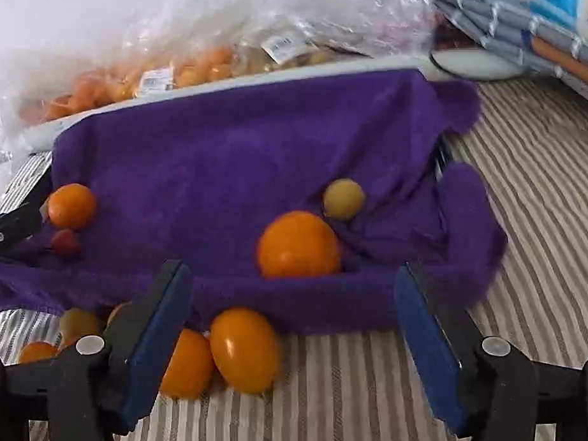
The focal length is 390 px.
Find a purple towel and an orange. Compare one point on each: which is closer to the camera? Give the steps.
Purple towel: pixel (187, 180), depth ≈ 30.1 cm
Orange: pixel (297, 244), depth ≈ 18.2 cm
Compare the depths: 18.2 < 30.1
Closer: orange
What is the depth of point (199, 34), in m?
0.451
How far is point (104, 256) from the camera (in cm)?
25.1
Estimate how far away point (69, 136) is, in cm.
34.6
